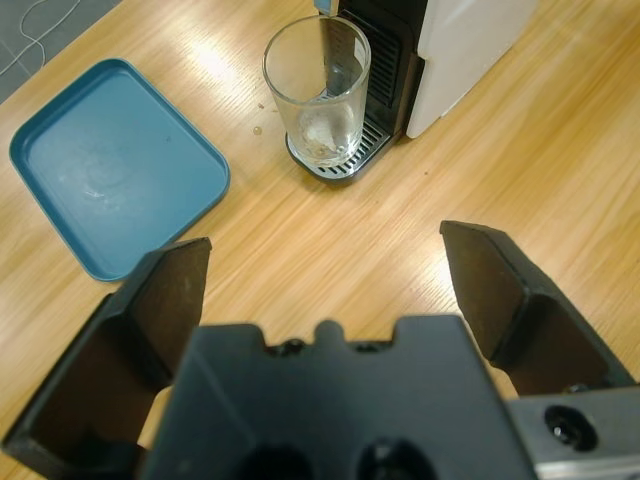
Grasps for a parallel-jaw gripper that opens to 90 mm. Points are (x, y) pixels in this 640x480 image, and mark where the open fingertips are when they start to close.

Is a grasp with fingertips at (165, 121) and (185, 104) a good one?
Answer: Yes

